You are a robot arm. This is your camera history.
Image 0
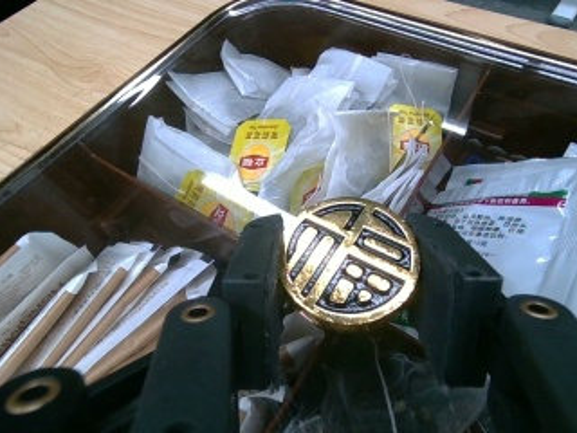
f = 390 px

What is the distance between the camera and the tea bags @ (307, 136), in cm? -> Approximately 14.9 cm
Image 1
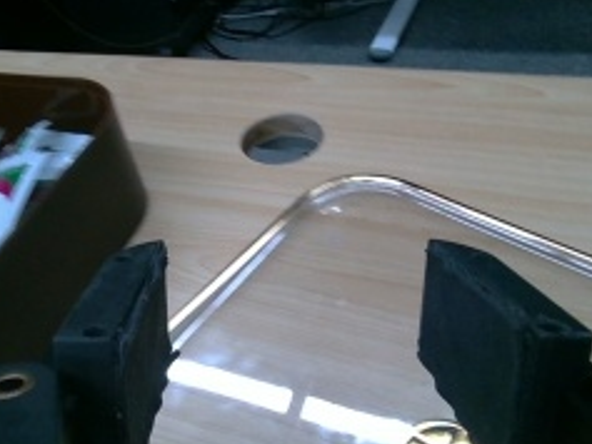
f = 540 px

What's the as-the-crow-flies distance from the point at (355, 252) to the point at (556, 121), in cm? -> Approximately 14.8 cm
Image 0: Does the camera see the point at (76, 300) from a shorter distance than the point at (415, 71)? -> Yes
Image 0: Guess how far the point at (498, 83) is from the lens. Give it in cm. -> Approximately 16.4 cm
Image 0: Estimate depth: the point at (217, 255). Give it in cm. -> Approximately 14.2 cm
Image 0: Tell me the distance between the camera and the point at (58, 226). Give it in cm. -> Approximately 16.1 cm
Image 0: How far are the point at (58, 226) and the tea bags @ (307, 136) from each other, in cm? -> Approximately 10.5 cm
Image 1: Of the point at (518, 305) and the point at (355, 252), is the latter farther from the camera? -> Yes
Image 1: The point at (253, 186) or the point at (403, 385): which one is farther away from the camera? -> The point at (253, 186)
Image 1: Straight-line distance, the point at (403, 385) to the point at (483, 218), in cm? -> Approximately 9.8 cm
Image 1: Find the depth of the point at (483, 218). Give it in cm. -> Approximately 26.9 cm
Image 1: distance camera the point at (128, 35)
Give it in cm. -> Approximately 159.5 cm
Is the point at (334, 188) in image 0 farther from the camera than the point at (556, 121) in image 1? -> No
